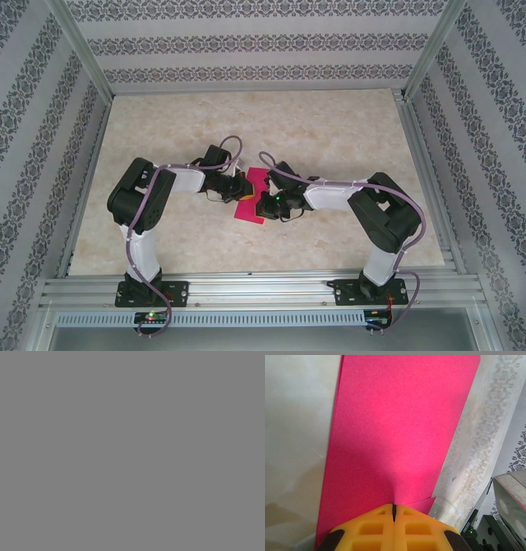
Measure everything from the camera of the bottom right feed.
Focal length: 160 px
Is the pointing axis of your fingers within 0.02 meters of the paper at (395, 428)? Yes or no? no
